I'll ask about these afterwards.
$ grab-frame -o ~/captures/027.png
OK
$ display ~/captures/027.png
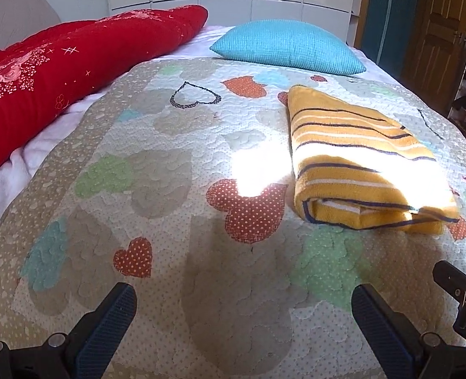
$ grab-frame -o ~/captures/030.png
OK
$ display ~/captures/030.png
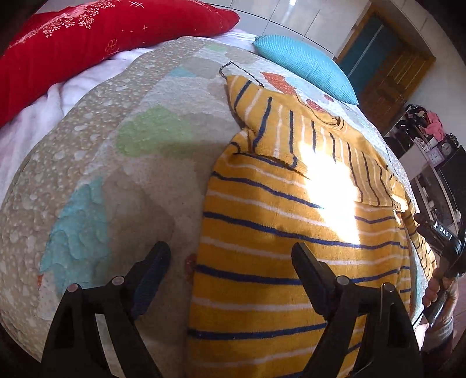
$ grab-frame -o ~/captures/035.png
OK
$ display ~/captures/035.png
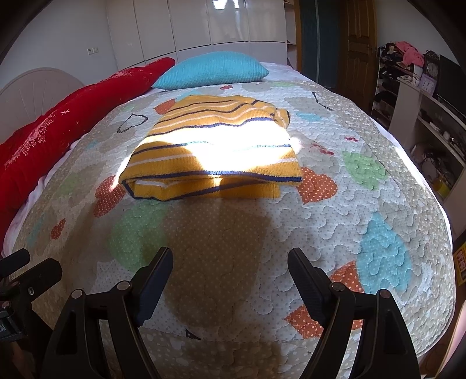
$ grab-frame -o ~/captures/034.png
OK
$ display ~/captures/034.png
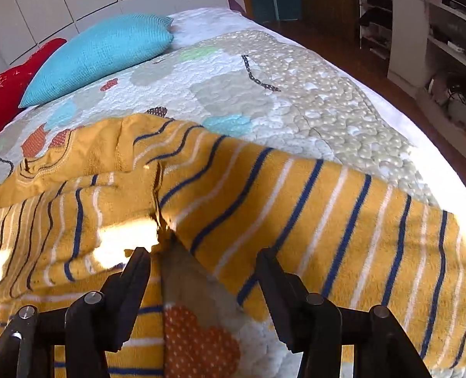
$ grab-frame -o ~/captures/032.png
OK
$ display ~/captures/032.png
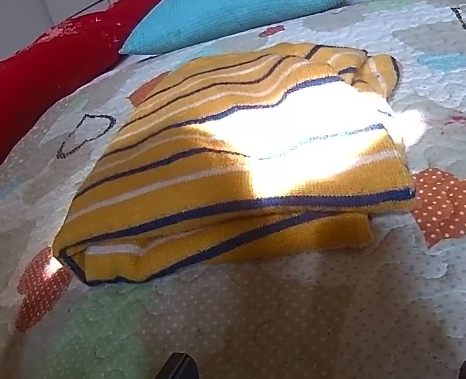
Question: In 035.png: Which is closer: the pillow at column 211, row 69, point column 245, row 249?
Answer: point column 245, row 249

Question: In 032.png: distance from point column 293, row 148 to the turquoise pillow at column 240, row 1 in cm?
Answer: roughly 53.6 centimeters

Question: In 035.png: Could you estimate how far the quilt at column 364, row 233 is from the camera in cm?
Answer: roughly 14.8 centimeters

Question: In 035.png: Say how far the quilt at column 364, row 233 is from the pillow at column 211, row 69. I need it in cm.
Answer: roughly 66.1 centimeters

